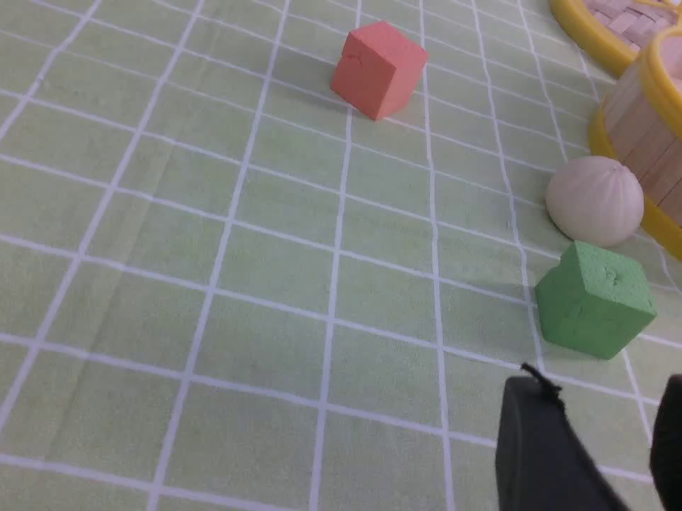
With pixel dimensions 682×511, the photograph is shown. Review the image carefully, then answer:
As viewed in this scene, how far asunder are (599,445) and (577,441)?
17.8 cm

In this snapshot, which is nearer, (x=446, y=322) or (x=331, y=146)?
(x=446, y=322)

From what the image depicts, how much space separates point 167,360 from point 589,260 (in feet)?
0.59

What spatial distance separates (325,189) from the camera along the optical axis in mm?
301

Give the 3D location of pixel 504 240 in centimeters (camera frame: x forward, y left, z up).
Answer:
(32.1, -8.2, 0.8)

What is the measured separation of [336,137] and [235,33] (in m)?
0.09

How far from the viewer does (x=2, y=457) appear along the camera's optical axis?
0.581ft

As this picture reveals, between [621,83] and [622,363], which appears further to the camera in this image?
[621,83]

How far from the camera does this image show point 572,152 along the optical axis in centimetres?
40.7

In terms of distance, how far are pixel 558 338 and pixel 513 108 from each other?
194 mm

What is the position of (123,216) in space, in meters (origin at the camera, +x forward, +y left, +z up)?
(0.250, 0.083, 0.015)

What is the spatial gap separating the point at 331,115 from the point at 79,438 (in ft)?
0.70

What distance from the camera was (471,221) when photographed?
0.32 meters

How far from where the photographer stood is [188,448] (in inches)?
7.71

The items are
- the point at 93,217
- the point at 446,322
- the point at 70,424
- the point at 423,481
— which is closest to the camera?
the point at 70,424

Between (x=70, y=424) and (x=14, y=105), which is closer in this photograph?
(x=70, y=424)

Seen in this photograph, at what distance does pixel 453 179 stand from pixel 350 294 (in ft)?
0.37

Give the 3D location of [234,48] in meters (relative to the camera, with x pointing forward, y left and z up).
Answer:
(0.355, 0.058, 0.113)

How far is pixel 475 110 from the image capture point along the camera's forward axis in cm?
40.2

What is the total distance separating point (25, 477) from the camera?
0.17m

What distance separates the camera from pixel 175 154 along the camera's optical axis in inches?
11.15

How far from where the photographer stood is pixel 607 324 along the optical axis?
0.894ft

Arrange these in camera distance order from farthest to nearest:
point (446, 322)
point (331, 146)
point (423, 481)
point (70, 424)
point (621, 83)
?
point (621, 83)
point (331, 146)
point (446, 322)
point (423, 481)
point (70, 424)
